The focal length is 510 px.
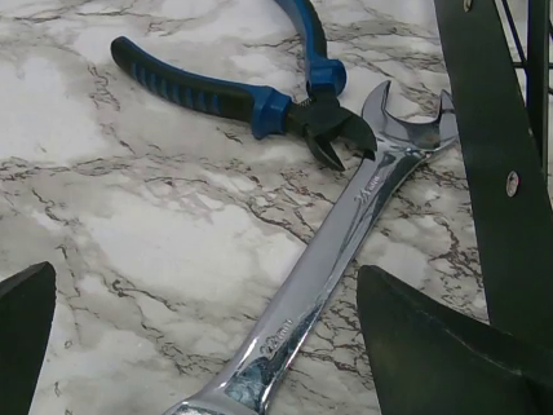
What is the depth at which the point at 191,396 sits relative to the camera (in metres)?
0.183

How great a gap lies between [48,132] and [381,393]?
21.4cm

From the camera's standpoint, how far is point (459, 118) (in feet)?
0.727

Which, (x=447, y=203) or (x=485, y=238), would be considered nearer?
(x=485, y=238)

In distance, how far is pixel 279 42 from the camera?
0.969ft

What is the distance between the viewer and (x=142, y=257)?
219 millimetres

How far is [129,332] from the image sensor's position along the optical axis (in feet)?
0.658

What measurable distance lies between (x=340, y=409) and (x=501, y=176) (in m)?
0.100

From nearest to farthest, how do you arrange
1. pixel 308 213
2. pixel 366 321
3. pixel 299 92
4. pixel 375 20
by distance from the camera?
1. pixel 366 321
2. pixel 308 213
3. pixel 299 92
4. pixel 375 20

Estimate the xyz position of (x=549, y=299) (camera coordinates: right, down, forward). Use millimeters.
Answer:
(73, 25, 141)

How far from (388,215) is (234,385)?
102 mm

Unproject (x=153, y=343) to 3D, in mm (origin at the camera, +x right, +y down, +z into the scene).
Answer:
(-49, 54, 198)

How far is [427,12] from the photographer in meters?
0.310

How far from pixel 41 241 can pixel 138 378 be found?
0.081m

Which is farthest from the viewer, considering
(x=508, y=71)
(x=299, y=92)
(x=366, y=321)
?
(x=299, y=92)

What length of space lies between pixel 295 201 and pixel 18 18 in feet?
0.730

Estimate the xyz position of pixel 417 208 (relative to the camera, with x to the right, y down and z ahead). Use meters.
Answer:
(0.063, 0.001, 0.234)

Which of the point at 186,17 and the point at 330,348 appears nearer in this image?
the point at 330,348

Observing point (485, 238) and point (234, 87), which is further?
point (234, 87)

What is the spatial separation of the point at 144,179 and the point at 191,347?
8.8 cm

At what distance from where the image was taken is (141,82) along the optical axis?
271 mm

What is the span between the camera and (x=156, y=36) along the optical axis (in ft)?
0.982

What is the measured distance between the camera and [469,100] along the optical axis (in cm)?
21.2
